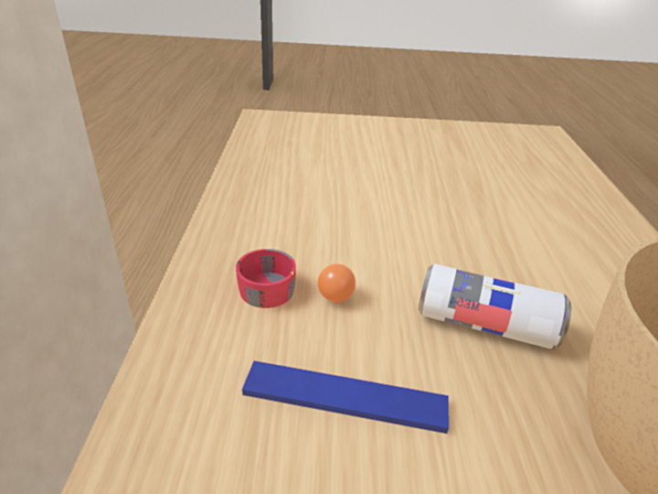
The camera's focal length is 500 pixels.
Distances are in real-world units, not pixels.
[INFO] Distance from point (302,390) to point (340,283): 12.0cm
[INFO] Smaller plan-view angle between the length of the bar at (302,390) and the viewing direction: 81°
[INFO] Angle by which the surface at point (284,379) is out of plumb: 90°
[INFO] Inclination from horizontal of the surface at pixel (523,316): 57°
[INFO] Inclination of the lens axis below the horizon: 35°
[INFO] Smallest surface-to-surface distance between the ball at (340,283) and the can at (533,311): 6.6cm
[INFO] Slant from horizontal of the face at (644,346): 89°
